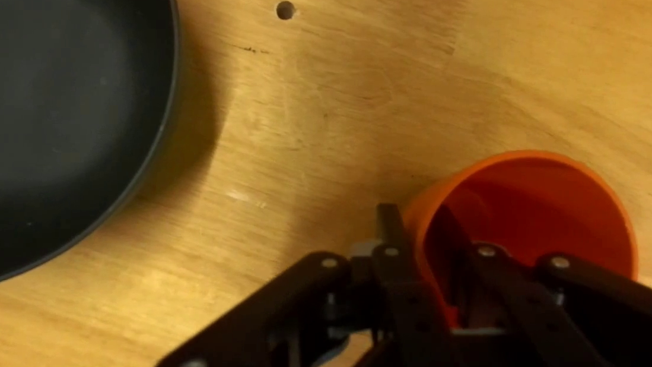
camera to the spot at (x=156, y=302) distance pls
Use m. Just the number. 0.226
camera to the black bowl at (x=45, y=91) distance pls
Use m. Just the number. 0.222
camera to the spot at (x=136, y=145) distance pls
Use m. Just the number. 0.213
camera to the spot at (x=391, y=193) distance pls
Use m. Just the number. 0.232
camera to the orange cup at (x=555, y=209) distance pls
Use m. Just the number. 0.180
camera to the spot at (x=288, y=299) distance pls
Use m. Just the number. 0.104
